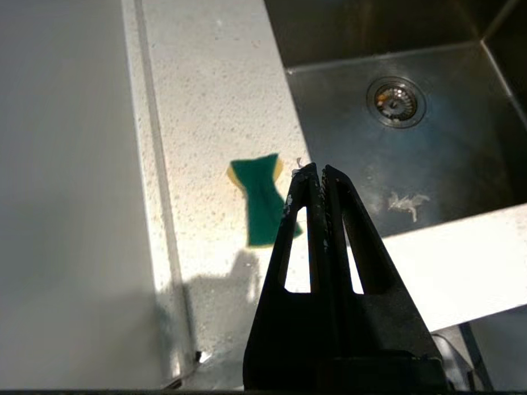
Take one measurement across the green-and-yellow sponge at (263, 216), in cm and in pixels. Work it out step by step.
True span ~ 9.5 cm
Endpoints: (253, 158), (269, 248)
Span in the image = sqrt((269 - 253)**2 + (248 - 158)**2) = 91 px
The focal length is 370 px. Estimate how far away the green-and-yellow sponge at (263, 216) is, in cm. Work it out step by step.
Distance from the camera = focal length * true span / span in the image = 370 * 9.5 / 91 = 38.6 cm
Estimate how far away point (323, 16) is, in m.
0.623
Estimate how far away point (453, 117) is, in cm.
71.1
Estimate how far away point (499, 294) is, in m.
0.371
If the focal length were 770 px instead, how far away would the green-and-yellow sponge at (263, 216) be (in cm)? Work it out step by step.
Distance from the camera = focal length * true span / span in the image = 770 * 9.5 / 91 = 80.4 cm
